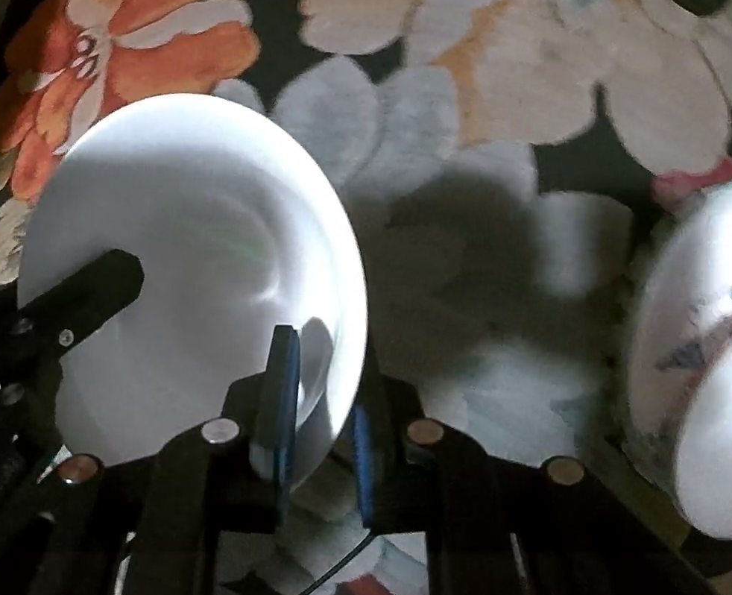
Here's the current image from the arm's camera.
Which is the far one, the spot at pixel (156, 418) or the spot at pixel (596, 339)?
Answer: spot at pixel (596, 339)
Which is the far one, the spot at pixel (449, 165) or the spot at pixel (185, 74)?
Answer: spot at pixel (185, 74)
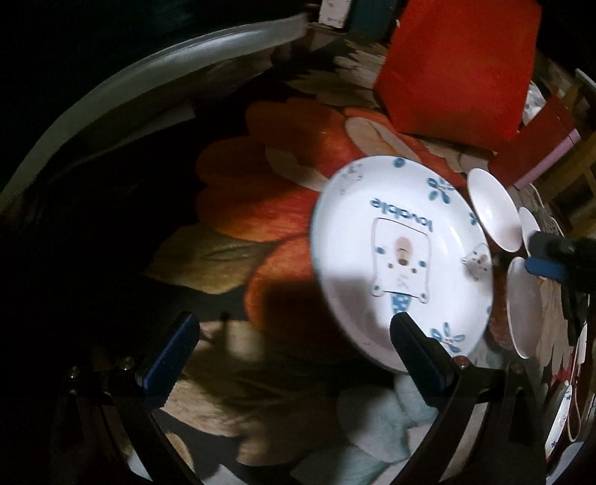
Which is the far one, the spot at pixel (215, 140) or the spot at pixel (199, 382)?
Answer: spot at pixel (215, 140)
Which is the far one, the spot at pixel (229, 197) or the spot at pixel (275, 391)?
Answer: spot at pixel (229, 197)
